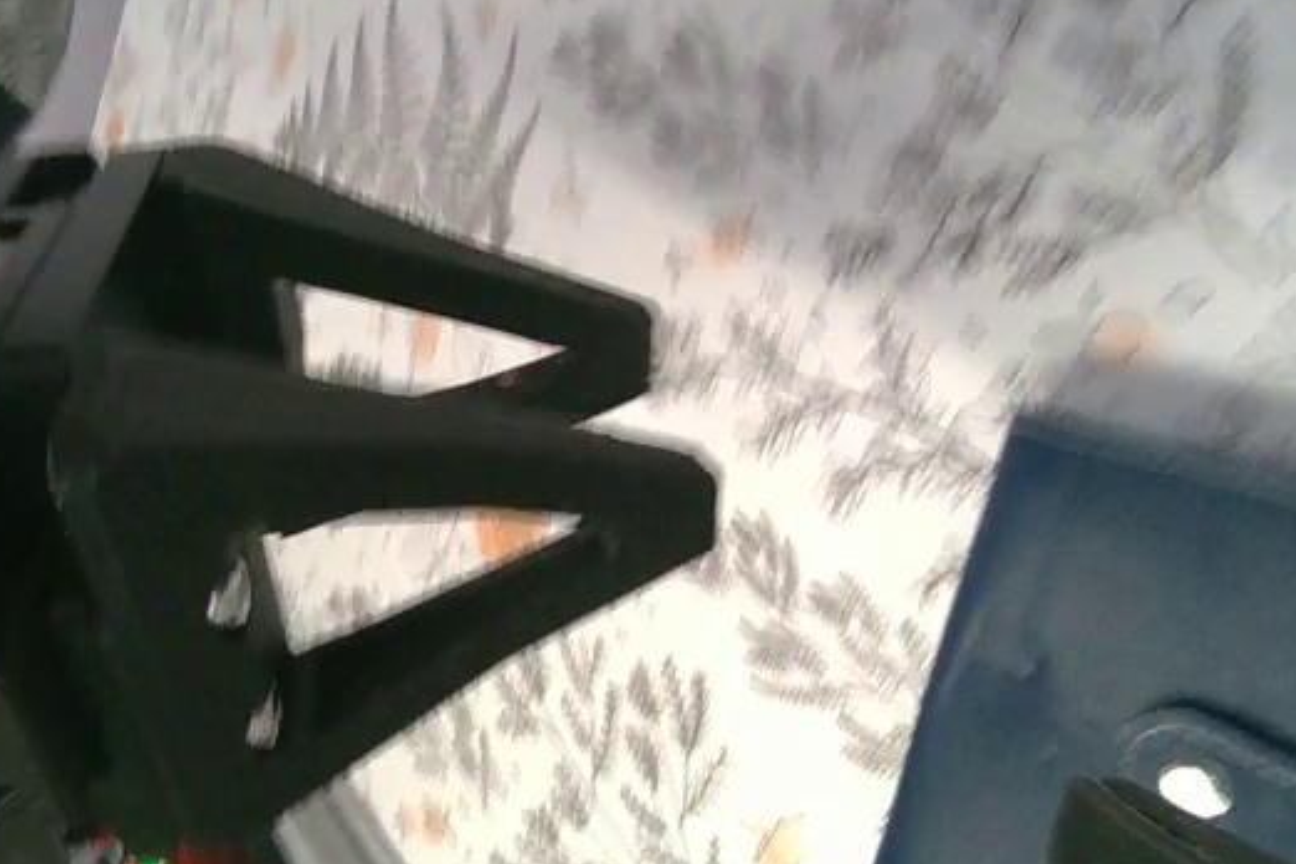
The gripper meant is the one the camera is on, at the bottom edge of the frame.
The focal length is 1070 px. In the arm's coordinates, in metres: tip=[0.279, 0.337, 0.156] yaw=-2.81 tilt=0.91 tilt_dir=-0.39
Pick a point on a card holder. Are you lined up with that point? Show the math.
Card holder: pixel (1210, 636)
Where the gripper would land, going straight down: (1110, 700)
Error right in the picture ≈ 0.016 m
Error up in the picture ≈ 0.012 m
Picture right, in the arm's axes = (cos(yaw), sin(yaw)) = (cos(-2.81), sin(-2.81)) = (-0.946, -0.326)
Picture up, in the arm's axes = (-sin(yaw), cos(yaw)) = (0.326, -0.946)
Move = error right * picture right + error up * picture up = 0.016 * (-0.946, -0.326) + 0.012 * (0.326, -0.946) = (-0.011, -0.017) m
Goal = tip + move = (0.279, 0.337) + (-0.011, -0.017) = (0.268, 0.320) m
Length of the move = sqrt((-0.011)^2 + (-0.017)^2) = 0.02025 m
Lined up (within 0.02 m)? 0.02025 >= 0.02, so no
